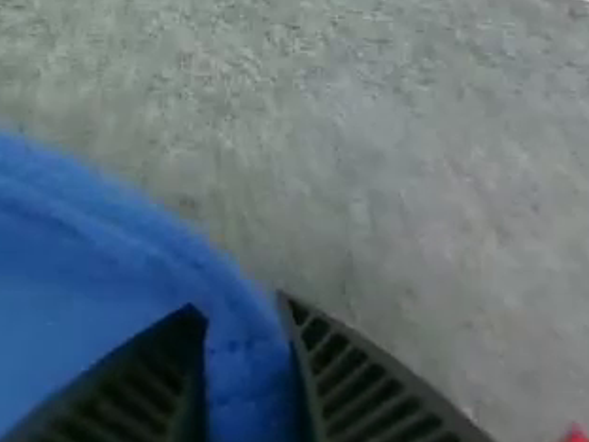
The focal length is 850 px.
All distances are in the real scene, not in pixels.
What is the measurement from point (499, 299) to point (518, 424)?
5.5 cm

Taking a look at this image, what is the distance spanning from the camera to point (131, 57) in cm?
36.6

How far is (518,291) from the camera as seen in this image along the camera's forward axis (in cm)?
39.3

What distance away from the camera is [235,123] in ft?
1.223

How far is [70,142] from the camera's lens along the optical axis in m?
0.340

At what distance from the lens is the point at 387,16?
0.434 m

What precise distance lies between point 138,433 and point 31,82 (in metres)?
0.272

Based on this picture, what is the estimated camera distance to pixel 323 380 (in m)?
0.111

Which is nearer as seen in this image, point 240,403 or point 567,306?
point 240,403

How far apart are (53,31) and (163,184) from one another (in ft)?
0.267

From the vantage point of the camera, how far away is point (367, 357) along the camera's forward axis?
0.115 meters

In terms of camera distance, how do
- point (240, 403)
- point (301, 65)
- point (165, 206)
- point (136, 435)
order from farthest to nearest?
point (301, 65)
point (165, 206)
point (240, 403)
point (136, 435)

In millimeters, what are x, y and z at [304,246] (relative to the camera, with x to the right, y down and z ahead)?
(4, 11, 360)

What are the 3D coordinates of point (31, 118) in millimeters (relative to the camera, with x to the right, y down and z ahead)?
(-104, -41, 338)

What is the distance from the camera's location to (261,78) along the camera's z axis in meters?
0.388

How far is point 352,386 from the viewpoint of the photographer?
4.31 inches

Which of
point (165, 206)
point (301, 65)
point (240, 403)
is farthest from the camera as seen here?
point (301, 65)

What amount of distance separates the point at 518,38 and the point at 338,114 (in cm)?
13.4

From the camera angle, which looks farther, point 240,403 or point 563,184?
point 563,184

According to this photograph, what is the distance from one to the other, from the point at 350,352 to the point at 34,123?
10.04 inches

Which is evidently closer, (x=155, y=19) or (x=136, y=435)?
(x=136, y=435)

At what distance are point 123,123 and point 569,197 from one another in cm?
22.5

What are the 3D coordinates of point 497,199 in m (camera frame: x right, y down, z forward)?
(0.099, -0.011, 0.411)
